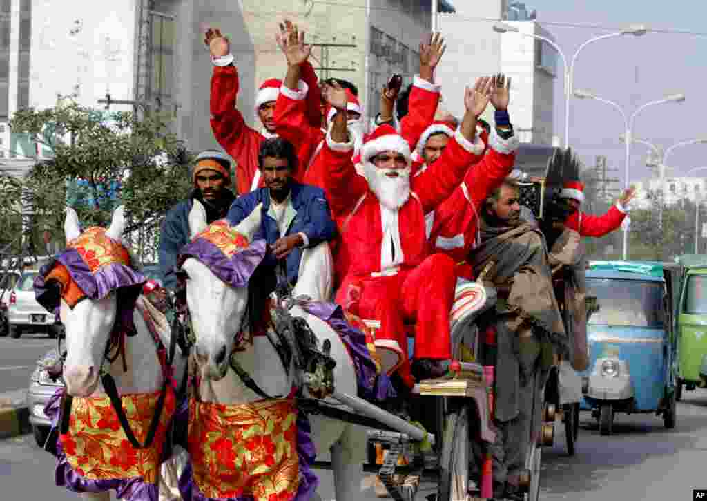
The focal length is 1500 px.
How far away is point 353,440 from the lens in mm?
7266

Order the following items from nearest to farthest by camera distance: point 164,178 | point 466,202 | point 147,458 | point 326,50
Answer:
point 147,458, point 466,202, point 164,178, point 326,50

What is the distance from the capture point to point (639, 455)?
1563cm

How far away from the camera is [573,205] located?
13266 mm

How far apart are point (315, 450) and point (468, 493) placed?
2841mm

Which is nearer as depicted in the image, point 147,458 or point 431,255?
point 147,458

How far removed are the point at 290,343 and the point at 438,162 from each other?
302 centimetres

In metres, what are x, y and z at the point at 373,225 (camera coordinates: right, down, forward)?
(0.11, -0.14, 8.41)

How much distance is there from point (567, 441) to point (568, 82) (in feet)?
76.7

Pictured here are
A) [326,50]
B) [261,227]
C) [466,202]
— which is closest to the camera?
[261,227]

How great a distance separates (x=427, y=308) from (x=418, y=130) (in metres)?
2.77

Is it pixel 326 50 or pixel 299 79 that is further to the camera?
pixel 326 50

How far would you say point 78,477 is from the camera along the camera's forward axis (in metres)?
6.22

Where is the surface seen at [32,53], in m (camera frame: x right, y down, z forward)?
(-12.42, -7.60, 58.06)

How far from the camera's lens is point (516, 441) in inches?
396

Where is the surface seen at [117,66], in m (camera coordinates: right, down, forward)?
(-8.86, -6.88, 56.28)

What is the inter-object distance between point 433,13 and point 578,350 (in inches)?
1037

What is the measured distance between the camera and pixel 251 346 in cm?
609

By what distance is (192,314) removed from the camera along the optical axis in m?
5.79

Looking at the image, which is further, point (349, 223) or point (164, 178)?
point (164, 178)

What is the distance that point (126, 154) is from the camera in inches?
674

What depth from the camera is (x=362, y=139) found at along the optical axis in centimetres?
976

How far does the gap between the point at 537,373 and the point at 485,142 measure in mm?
1762
